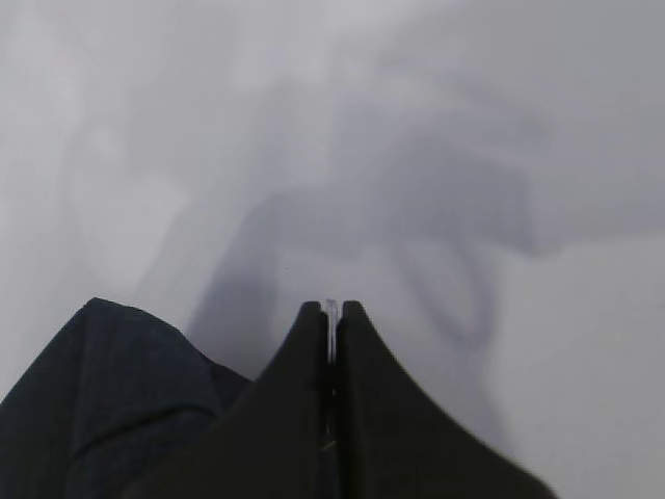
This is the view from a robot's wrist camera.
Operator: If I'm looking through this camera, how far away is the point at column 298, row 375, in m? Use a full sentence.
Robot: The point at column 298, row 375 sits 0.09 m from the camera.
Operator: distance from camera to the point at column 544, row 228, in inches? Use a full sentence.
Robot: The camera is separated from the point at column 544, row 228 by 7 in.
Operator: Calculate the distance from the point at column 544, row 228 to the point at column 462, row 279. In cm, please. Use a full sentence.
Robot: Going straight from the point at column 544, row 228 to the point at column 462, row 279 covers 3 cm.
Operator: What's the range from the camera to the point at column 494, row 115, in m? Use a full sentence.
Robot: The distance from the camera to the point at column 494, row 115 is 0.18 m.
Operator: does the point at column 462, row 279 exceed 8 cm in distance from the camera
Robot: yes
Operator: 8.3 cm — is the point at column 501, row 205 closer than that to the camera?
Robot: no
